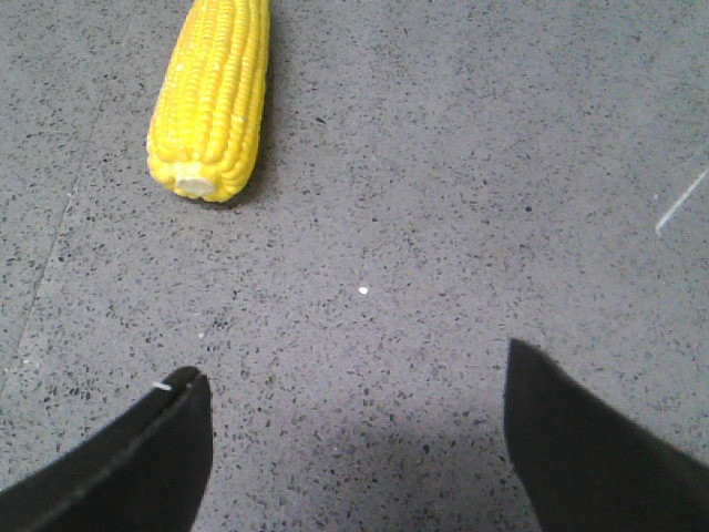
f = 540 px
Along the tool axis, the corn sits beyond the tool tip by 156mm.
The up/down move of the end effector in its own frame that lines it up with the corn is 38mm up.
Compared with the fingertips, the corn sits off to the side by 71mm left.
